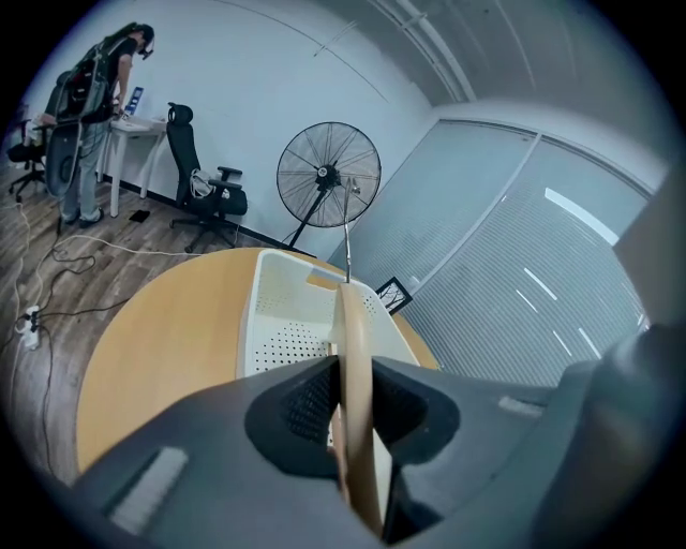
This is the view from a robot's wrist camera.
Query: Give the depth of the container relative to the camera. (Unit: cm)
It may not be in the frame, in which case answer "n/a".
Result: I'd estimate 30.0 cm.
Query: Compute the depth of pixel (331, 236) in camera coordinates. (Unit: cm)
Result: Looks like 188.2 cm.
